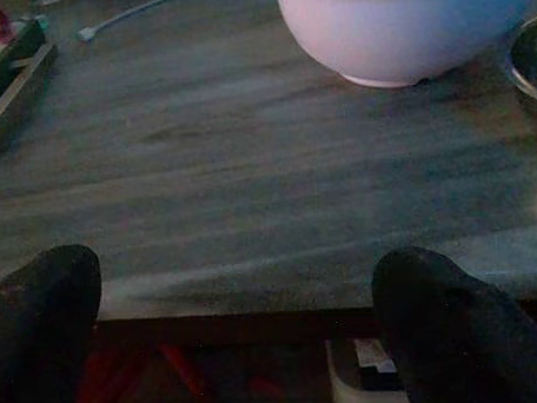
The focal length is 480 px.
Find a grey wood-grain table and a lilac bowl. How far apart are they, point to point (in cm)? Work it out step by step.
Grey wood-grain table: at (216, 187), depth ~ 21.8 cm
Lilac bowl: at (404, 15), depth ~ 20.3 cm
Difference in the image plane ~ 10.8 cm
Depth difference = 21.8 - 20.3 = 1.5 cm
Total distance = sqrt(difference in the image plane**2 + depth difference**2) = sqrt(10.8**2 + 1.5**2) = 10.9 cm
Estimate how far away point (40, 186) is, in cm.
24.7
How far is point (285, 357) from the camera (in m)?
0.929
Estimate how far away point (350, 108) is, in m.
0.243
